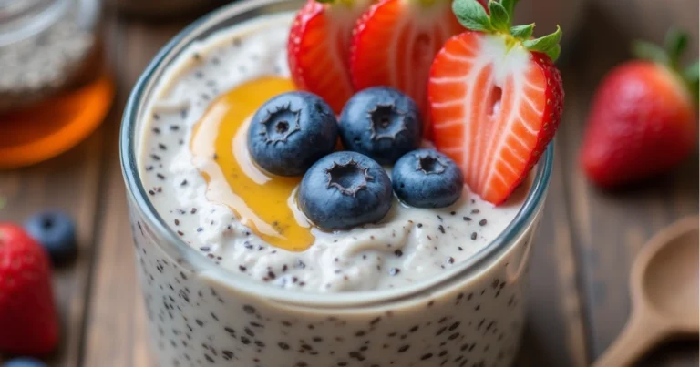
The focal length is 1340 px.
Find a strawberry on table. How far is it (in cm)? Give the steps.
Position in the image: (642, 117)
Opposite edges: (603, 186), (685, 35)
Apparent size = sqrt((685 - 603)**2 + (186 - 35)**2) = 172 px
Physical size ~ 4.1 cm
Distance = focal length * physical size / apparent size = 1340 * 4.1 / 172 = 31.9 cm
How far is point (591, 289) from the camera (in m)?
0.302
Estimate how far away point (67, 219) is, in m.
0.309
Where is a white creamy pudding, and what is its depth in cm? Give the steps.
Position in the image: (240, 216)
Opposite edges: (149, 107), (437, 273)
Apparent size = sqrt((437 - 149)**2 + (273 - 107)**2) = 332 px
Physical size ~ 6.0 cm
Distance = focal length * physical size / apparent size = 1340 * 6.0 / 332 = 24.2 cm
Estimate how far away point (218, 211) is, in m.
0.240
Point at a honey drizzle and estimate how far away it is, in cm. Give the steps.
Position in the image: (240, 169)
Opposite edges: (220, 96), (282, 248)
Apparent size = sqrt((282 - 220)**2 + (248 - 96)**2) = 164 px
Physical size ~ 3.1 cm
Distance = focal length * physical size / apparent size = 1340 * 3.1 / 164 = 25.3 cm
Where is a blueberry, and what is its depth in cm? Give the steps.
Position in the image: (344, 191)
Opposite edges: (298, 197), (390, 187)
Apparent size = sqrt((390 - 298)**2 + (197 - 187)**2) = 93 px
Physical size ~ 1.6 cm
Distance = focal length * physical size / apparent size = 1340 * 1.6 / 93 = 23.1 cm
